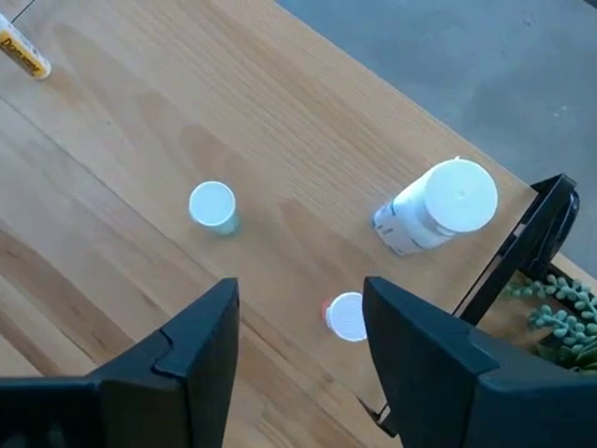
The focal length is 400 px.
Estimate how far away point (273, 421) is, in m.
0.410
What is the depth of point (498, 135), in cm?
129.2
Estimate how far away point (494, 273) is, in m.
0.252
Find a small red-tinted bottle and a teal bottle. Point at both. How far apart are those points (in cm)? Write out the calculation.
Small red-tinted bottle: pixel (345, 317), depth: about 22.0 cm
Teal bottle: pixel (214, 207), depth: about 23.0 cm
Difference in the image plane: about 9.5 cm
Depth difference = 23.0 - 22.0 = 1.0 cm
Straight-line distance = sqrt(difference in the image plane^2 + depth difference^2) = sqrt(9.5^2 + 1.0^2) = 9.6 cm
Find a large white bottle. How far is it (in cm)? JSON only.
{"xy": [438, 207], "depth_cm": 20.7}
